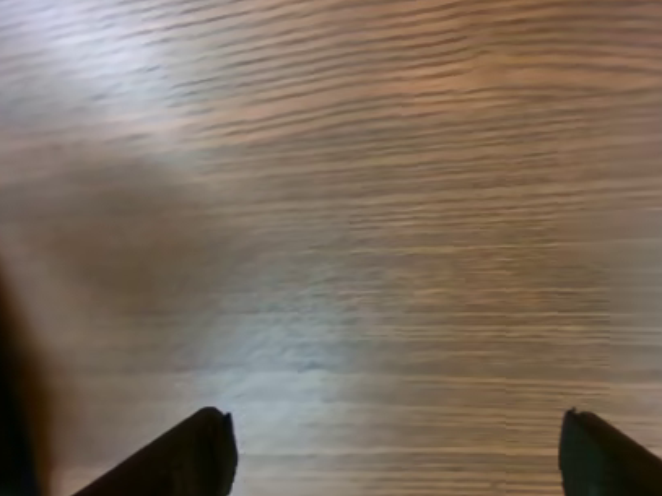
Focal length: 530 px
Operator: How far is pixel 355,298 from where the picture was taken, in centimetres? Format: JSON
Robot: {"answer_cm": 17.6}
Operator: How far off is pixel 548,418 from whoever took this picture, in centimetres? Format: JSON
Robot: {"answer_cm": 17.3}
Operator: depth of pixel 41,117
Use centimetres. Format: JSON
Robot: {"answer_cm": 18.2}
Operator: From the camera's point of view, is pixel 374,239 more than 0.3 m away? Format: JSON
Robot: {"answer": false}
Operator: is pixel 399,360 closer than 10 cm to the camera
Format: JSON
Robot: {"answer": false}
